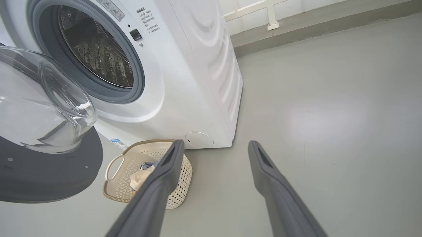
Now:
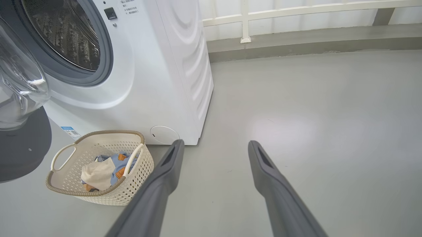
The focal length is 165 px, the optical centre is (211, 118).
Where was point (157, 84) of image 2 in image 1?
[186, 93]
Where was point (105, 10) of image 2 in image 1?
[131, 33]
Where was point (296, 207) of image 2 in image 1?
on the gripper
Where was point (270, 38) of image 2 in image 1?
[300, 18]
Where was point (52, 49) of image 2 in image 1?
[93, 73]
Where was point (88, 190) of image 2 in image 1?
hidden
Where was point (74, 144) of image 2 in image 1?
[122, 155]
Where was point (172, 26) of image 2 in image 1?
[193, 34]
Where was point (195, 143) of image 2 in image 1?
[229, 145]
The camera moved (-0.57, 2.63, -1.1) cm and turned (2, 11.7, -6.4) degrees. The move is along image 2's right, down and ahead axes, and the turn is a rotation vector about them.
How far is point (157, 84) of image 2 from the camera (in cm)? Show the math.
Match in image 1: (186, 93)
Lens distortion: small
Corrected for the turn = (186, 93) rotated by (-2, -11.7, 6.4) degrees = (153, 93)
Parallax in y = 93 - 84 = 9 px, too small to triangulate
Estimated depth ≈ 43.3 cm
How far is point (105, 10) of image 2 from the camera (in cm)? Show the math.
Match in image 1: (131, 33)
Lens distortion: small
Corrected for the turn = (131, 33) rotated by (-2, -11.7, 6.4) degrees = (98, 19)
Parallax in y = 19 - 10 = 9 px, too small to triangulate
Estimated depth ≈ 33.8 cm
